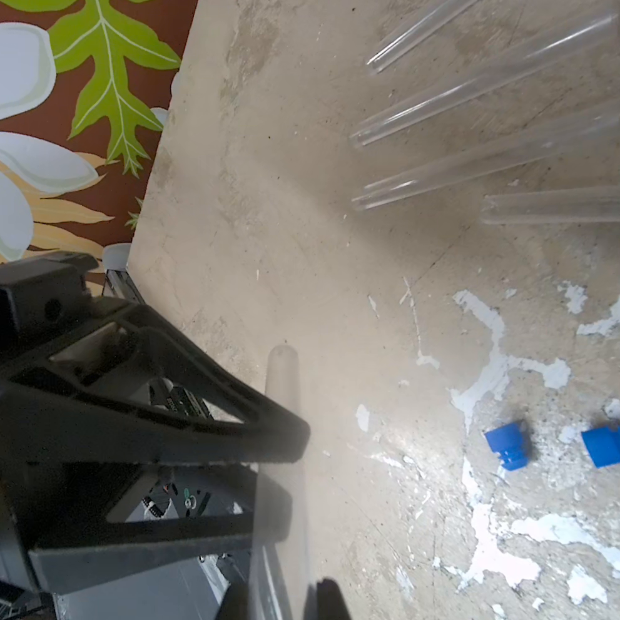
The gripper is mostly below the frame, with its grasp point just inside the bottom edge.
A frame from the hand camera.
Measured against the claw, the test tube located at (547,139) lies right.
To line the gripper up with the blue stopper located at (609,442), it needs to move 5.5 inches right.
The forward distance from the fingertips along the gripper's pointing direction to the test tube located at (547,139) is 6.7 inches.
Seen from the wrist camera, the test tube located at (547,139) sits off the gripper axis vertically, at 3.5 inches up.
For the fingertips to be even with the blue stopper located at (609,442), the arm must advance 3.4 inches.
